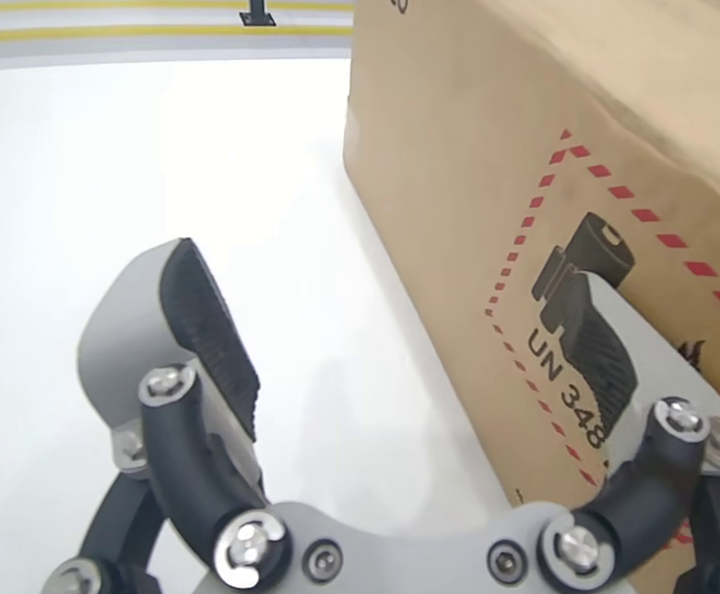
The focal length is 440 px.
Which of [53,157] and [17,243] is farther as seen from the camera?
[53,157]

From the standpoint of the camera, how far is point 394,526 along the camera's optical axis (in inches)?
7.36

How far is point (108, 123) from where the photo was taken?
0.336 meters

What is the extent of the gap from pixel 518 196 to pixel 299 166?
0.226m

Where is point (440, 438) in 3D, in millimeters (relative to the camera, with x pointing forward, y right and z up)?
(210, 38, -66)

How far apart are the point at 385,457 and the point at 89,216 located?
0.224 m

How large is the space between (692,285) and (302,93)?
37.7 centimetres

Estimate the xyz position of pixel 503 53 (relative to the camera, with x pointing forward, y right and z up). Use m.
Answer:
(0.123, 0.043, 0.074)

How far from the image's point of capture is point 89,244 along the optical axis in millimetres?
264

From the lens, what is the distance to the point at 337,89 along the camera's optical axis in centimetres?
40.2

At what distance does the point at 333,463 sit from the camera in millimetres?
201

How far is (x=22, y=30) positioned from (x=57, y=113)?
1.866 m

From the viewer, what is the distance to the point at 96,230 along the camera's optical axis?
10.68 inches

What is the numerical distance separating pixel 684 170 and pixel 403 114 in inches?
5.67

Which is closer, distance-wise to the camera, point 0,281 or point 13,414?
point 13,414

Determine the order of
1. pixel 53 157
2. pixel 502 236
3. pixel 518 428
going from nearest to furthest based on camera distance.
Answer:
pixel 502 236
pixel 518 428
pixel 53 157

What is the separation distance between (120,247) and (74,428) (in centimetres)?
10.5

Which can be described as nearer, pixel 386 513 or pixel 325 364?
pixel 386 513

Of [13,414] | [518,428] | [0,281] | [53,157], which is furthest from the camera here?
[53,157]

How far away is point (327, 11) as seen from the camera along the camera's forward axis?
1995 mm

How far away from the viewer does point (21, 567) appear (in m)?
0.171

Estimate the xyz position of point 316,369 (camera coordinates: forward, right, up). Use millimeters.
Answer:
(227, -21, -36)

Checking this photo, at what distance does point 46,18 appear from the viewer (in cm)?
167.3
